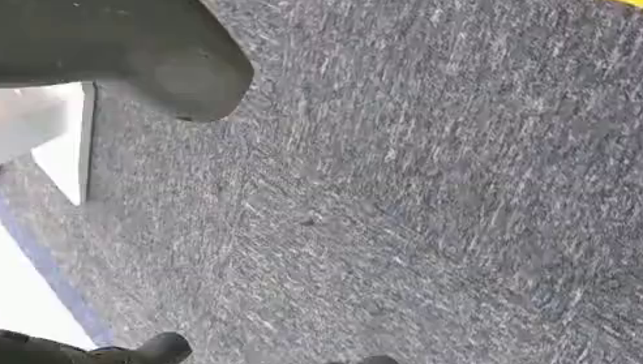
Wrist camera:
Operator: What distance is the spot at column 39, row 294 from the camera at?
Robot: 1.521 meters
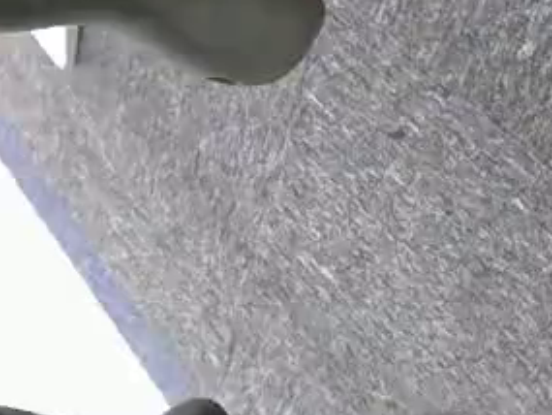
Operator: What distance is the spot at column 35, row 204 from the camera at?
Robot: 1.568 meters
